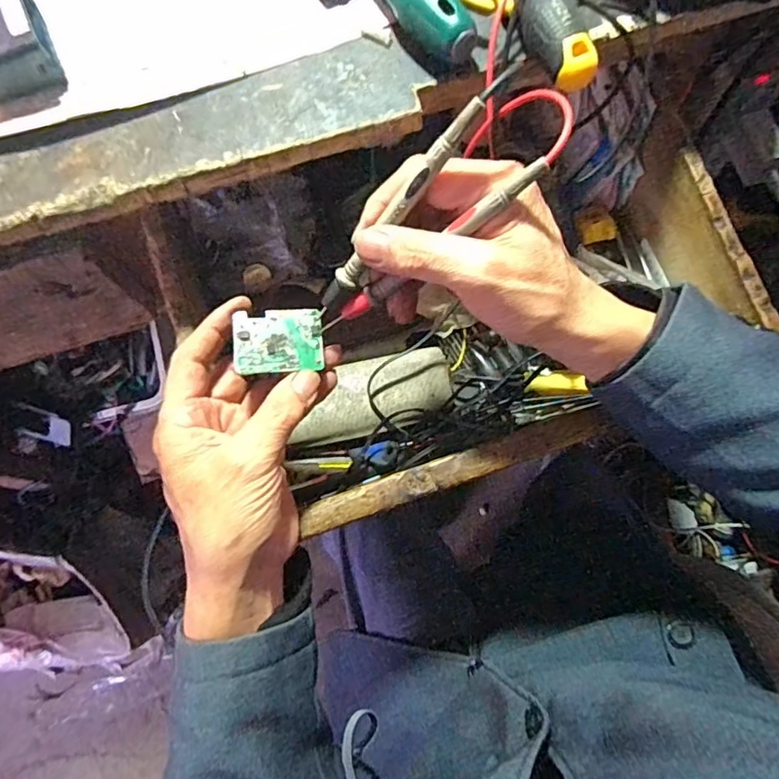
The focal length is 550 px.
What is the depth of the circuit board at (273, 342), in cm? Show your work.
Opposite edges: (232, 342), (323, 342)
Physical size: about 5.2 cm
Size in the image = 323 - 232 = 91 px
Depth = focal length * physical size / size in the image = 550 * 5.2 / 91 = 31.4 cm
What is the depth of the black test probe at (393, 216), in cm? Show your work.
Opposite edges: (476, 96), (322, 314)
Physical size: about 13.3 cm
Size in the image = sqrt((476 - 322)^2 + (314 - 96)^2) = 267 px
Depth = focal length * physical size / size in the image = 550 * 13.3 / 267 = 27.4 cm
